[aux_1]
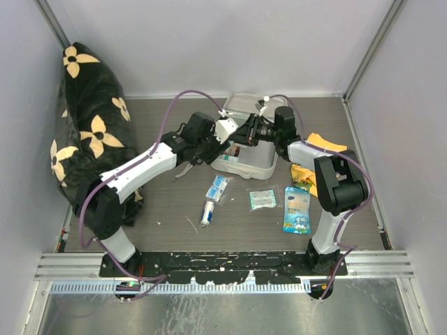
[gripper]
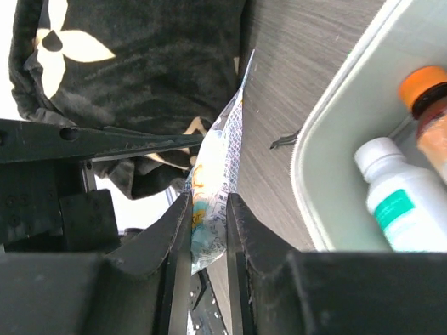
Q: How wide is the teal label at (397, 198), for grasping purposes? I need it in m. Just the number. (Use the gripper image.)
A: 0.013
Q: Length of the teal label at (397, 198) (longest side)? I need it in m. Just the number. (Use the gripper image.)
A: 0.025
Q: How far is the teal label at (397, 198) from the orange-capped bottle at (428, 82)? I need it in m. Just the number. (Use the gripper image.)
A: 0.071
